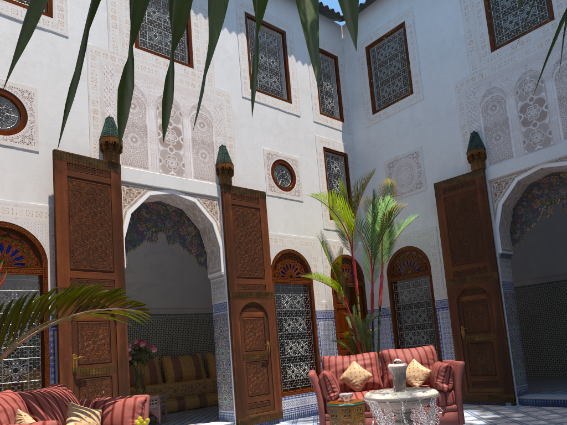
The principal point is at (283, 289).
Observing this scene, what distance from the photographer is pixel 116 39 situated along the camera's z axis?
456 cm

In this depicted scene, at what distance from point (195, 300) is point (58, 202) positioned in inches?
142

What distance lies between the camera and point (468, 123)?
5421 millimetres

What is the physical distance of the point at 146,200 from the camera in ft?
15.4

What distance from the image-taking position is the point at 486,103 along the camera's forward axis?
5266 millimetres

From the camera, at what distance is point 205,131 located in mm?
5069

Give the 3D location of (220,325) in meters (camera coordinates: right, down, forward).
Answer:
(-0.66, 0.38, 5.02)

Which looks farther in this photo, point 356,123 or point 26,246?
point 356,123

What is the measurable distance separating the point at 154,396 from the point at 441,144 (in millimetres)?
4312

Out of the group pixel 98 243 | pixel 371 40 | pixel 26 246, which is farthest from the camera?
pixel 371 40

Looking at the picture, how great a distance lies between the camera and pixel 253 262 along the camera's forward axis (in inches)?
203

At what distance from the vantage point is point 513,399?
492cm

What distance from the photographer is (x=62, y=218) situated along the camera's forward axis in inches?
153

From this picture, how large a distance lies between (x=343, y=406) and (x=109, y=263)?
227 cm

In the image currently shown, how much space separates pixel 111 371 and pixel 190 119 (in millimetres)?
2643

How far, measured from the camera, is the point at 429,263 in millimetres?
5772

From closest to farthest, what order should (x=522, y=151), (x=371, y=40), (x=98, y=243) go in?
(x=98, y=243) → (x=522, y=151) → (x=371, y=40)

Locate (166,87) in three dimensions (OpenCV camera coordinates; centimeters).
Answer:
(-28, -48, 116)

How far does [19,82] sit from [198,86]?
5.80 feet

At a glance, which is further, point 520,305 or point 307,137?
point 520,305

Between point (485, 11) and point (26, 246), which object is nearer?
point (26, 246)

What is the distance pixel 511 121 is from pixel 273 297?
10.2 feet

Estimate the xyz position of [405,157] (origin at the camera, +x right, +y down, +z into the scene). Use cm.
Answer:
(152, -164, 606)
